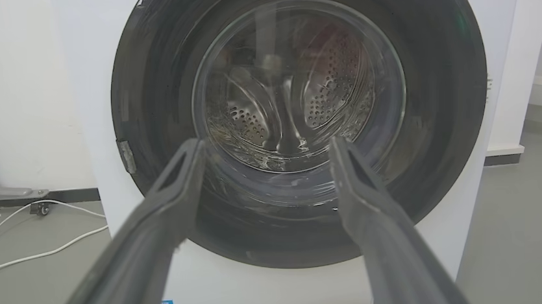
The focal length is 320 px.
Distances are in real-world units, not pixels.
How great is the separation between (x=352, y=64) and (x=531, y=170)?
3.708 feet

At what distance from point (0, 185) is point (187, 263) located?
1.01 meters

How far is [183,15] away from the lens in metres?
0.36

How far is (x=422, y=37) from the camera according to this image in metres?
0.39

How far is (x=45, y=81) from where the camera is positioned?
3.230ft

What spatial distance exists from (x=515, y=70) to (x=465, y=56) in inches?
37.04

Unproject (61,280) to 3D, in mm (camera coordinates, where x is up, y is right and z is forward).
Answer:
(-339, -547, 851)

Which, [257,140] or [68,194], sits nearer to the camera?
[257,140]

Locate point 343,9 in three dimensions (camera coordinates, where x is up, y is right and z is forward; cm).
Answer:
(18.2, 9.2, 39.2)

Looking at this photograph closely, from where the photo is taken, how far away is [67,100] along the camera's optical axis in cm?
100.1

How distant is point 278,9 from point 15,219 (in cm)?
120.6

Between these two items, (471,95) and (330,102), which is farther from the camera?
(330,102)

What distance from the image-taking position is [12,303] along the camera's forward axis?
0.79 meters

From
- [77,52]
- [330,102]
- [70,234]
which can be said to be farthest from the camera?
[70,234]

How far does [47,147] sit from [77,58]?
0.87 meters

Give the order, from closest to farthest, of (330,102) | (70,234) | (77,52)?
(77,52) < (330,102) < (70,234)

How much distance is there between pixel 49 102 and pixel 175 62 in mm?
863

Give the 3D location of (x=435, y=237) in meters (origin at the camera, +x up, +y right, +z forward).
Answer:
(-0.153, 0.292, 0.573)

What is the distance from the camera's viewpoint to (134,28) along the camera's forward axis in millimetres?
362

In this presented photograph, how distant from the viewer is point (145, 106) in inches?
16.02

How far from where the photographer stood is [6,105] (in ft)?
3.32

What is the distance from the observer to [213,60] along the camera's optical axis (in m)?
0.43
